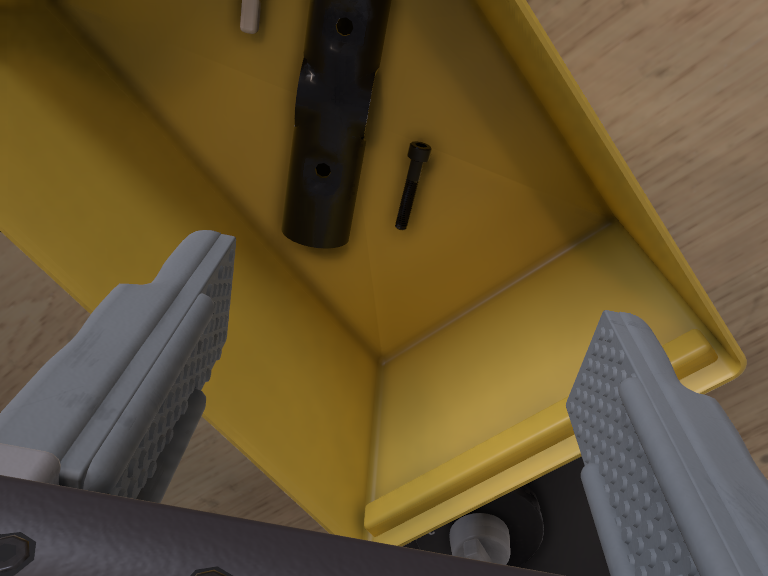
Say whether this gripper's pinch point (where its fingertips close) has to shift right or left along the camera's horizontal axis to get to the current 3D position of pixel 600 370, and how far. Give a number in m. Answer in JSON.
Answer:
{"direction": "right", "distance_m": 0.041}

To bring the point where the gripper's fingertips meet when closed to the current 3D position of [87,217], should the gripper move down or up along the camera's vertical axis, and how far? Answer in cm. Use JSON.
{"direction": "up", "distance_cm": 3.2}

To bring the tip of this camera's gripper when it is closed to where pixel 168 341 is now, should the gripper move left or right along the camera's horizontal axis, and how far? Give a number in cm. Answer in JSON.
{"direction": "left", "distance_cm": 4.1}

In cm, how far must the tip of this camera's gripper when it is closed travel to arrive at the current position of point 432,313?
17.9

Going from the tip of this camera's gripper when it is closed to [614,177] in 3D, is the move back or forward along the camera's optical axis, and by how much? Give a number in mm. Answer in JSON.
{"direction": "forward", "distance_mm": 35}

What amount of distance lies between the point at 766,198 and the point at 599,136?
0.592 ft

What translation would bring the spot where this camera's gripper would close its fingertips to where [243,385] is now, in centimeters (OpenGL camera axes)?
(-5.7, -2.7, -8.4)

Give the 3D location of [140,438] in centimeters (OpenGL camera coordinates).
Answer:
(-3.3, -2.1, -9.0)

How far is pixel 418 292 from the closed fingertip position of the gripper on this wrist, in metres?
0.17

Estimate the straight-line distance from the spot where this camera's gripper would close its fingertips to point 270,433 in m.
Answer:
0.10

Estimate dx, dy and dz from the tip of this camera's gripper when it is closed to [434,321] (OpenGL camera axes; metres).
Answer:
(0.020, -0.008, -0.180)

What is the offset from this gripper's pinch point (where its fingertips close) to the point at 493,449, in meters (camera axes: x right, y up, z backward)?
(0.033, -0.048, -0.077)

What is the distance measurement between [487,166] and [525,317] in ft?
0.23

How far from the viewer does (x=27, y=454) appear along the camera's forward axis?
77mm

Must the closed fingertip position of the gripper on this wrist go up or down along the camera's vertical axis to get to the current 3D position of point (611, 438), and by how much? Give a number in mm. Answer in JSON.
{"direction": "down", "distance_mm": 22}

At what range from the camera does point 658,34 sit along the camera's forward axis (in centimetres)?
27.0

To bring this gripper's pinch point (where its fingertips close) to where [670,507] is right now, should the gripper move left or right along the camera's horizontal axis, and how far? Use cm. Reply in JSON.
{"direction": "right", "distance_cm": 3.7}

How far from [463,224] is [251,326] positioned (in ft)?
0.36

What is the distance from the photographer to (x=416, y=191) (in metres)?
0.30

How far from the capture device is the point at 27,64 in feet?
0.77
